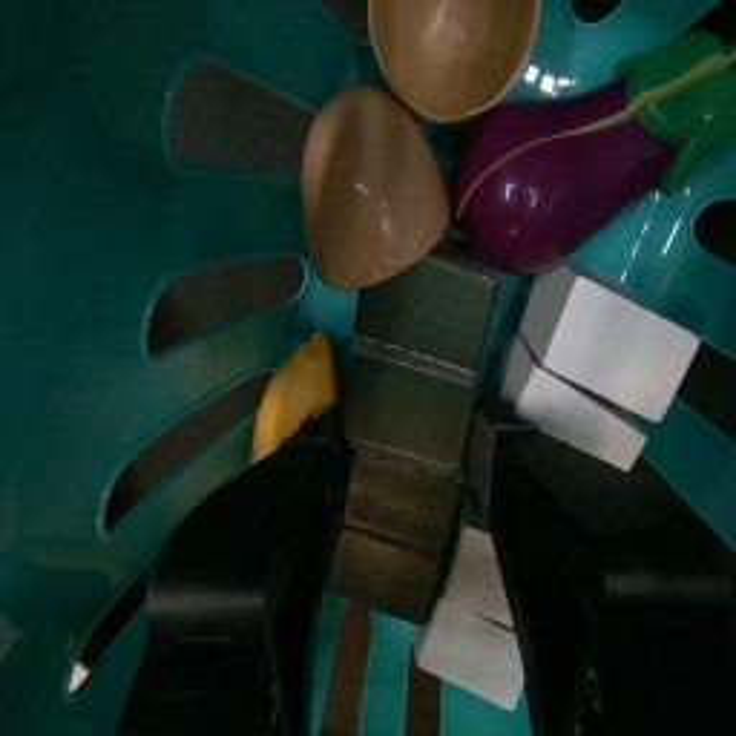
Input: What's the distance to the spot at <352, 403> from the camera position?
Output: 13.5 cm.
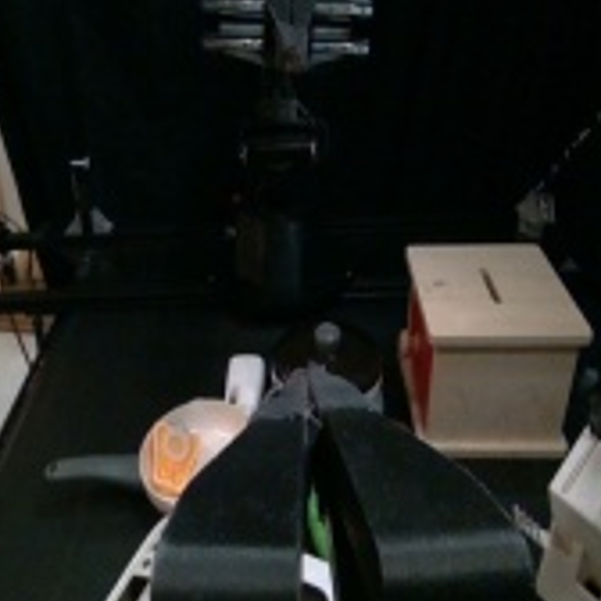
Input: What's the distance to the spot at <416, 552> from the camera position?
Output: 7.3 cm.
